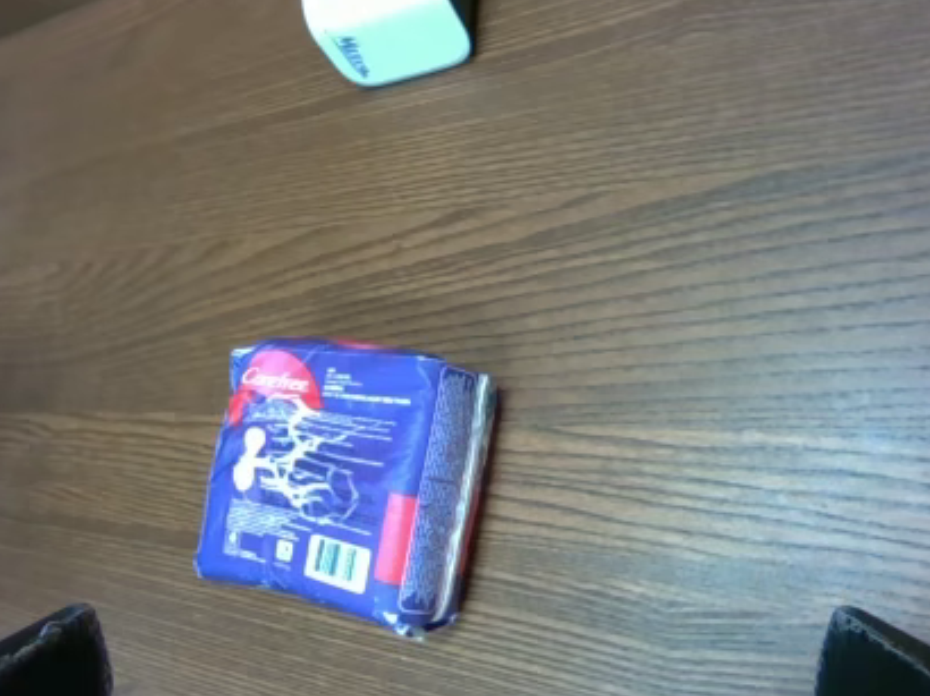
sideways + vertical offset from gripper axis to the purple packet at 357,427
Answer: It's 4.7 cm left and 8.8 cm down in the gripper's frame.
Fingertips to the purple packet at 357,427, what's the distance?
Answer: Around 24.4 cm, I'd say.
